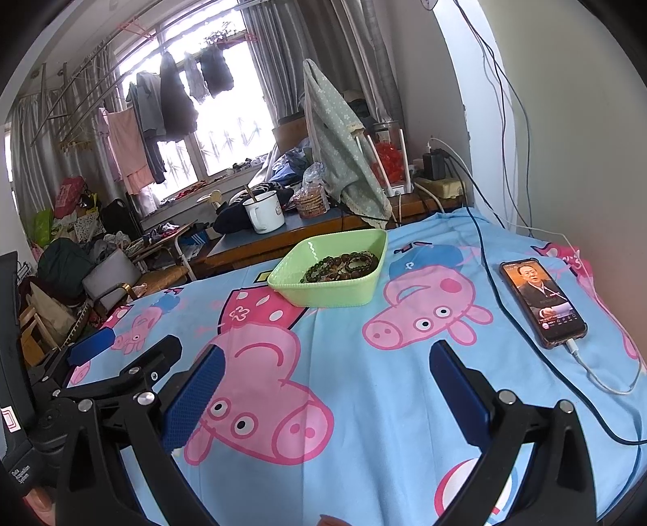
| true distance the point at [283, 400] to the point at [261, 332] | 12.9 centimeters. |
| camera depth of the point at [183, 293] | 54.3 centimeters. |
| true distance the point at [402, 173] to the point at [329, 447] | 61.6 centimeters. |
